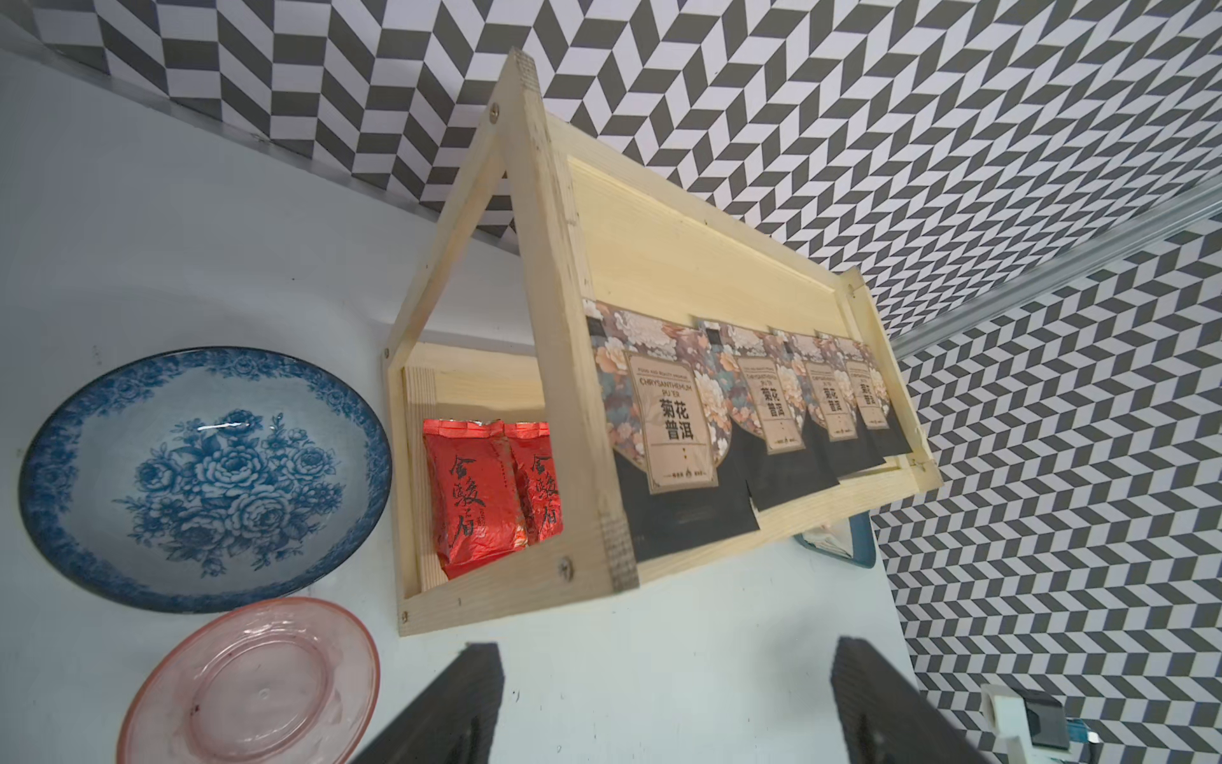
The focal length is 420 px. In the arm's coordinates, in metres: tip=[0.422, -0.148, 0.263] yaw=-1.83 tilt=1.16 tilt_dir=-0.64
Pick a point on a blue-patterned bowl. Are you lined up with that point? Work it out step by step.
Blue-patterned bowl: pixel (197, 475)
Where the gripper would land if it went straight down: (383, 675)
Gap right in the image ≈ -0.116 m
Gap up in the image ≈ 0.084 m
Image right, in the arm's axes = (cos(yaw), sin(yaw)) = (cos(-1.83), sin(-1.83)) = (-0.256, -0.967)
Image up, in the arm's axes = (-sin(yaw), cos(yaw)) = (0.967, -0.256)
Move = gap right * image right + gap up * image up = -0.116 * (-0.256, -0.967) + 0.084 * (0.967, -0.256) = (0.111, 0.091) m
New position = tip + move = (0.422, -0.148) + (0.111, 0.091) = (0.533, -0.057) m
Length of the move = sqrt(0.111^2 + 0.091^2) = 0.144 m
Lined up (within 0.02 m)? 0.144 >= 0.02, so no
